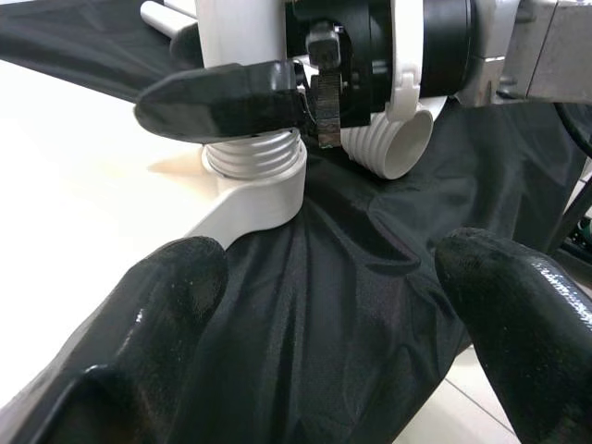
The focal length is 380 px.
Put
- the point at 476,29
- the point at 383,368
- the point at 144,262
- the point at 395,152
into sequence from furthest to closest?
the point at 395,152
the point at 383,368
the point at 476,29
the point at 144,262

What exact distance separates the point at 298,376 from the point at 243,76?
0.125m

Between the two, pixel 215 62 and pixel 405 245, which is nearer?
pixel 215 62

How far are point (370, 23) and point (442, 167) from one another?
0.615 ft

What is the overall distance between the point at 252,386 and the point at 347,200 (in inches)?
5.27

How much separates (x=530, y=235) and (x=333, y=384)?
0.184 m

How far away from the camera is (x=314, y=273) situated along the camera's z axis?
0.206 m

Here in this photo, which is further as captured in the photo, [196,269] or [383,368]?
[383,368]

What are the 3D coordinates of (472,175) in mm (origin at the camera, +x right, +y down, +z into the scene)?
(130, -35, 283)

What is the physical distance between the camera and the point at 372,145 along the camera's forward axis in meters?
0.238

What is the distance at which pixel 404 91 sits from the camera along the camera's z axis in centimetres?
12.9

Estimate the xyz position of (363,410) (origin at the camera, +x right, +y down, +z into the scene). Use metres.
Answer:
(0.028, 0.083, 0.166)

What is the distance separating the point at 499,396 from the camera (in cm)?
7.6

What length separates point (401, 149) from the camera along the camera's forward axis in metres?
0.246

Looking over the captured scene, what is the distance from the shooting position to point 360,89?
0.131 meters

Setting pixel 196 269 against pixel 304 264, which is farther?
pixel 304 264

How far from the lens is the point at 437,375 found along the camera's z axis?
18.7 cm

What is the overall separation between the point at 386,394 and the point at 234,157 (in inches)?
5.25

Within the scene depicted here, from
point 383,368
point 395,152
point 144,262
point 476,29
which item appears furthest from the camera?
point 395,152

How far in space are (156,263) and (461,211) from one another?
225 mm

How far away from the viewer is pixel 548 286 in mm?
66

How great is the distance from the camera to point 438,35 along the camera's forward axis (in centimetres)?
12.5

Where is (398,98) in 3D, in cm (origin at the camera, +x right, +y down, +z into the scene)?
(3.4, -4.3, 13.1)
